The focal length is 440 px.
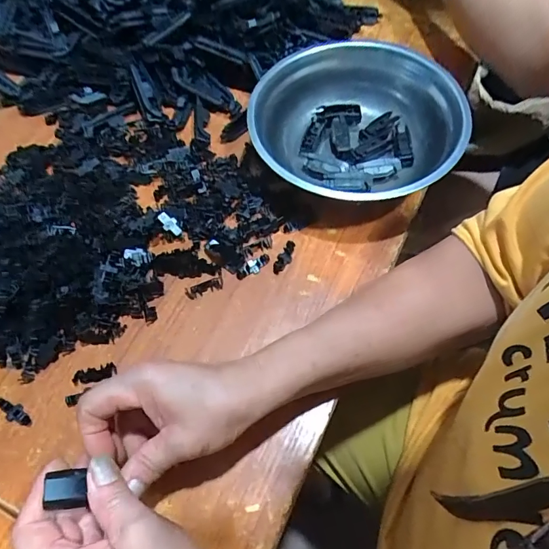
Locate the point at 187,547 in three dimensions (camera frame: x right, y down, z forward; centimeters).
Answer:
(-4.6, 14.6, 22.6)

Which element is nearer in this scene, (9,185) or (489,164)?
(9,185)

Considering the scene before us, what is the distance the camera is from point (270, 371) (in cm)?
29.2

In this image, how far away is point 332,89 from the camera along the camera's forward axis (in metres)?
0.492

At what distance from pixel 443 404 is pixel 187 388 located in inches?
10.49

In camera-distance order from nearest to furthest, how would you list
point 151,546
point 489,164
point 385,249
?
point 151,546, point 385,249, point 489,164

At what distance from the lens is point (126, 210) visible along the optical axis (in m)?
0.444

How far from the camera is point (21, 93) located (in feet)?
1.752

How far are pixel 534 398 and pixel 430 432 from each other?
0.193 meters

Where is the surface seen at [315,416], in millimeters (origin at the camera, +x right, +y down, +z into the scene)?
(33, 114, 344)

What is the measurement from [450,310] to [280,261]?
0.510 ft

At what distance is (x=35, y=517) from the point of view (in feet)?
0.785

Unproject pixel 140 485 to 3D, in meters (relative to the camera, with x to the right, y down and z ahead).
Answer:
(-0.087, 0.136, 0.274)

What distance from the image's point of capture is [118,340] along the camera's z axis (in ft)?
1.251

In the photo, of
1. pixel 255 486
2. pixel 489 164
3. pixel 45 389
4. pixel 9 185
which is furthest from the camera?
pixel 489 164

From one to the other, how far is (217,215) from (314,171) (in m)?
0.111

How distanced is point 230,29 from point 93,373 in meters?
0.399

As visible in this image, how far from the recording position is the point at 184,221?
422mm

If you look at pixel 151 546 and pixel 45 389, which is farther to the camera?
pixel 45 389

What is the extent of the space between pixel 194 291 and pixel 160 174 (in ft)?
0.467

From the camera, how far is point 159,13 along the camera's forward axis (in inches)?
20.50

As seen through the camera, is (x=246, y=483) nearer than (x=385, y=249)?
Yes

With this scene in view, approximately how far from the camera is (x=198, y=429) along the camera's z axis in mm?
272
